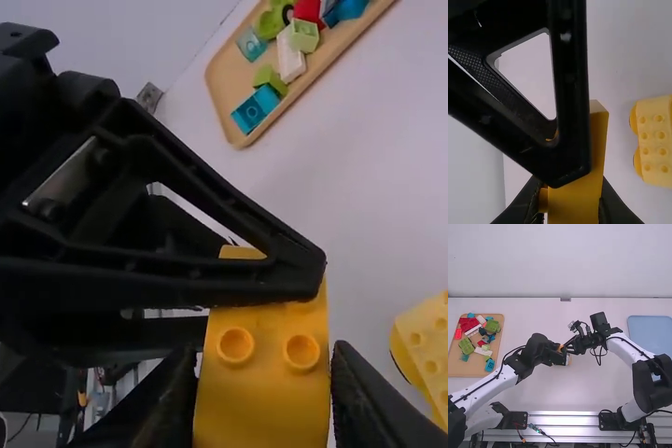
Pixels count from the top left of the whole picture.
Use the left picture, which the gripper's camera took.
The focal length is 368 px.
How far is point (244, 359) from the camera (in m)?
0.081
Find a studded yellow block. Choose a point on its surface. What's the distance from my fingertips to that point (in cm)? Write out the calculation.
Where the fingertips would meet: pixel (264, 362), depth: about 9.5 cm
Studded yellow block: pixel (266, 372), depth: about 8.2 cm
Forward = object depth - fingertip depth = 8.2 - 9.5 = -1.3 cm
Right of the fingertips: about 0.0 cm
Down from the fingertips: about -0.2 cm
Distance = sqrt(forward^2 + right^2 + down^2) = sqrt((-1.3)^2 + 0.0^2 + (-0.2)^2) = 1.3 cm
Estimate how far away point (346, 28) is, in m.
0.418
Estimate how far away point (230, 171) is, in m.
0.474
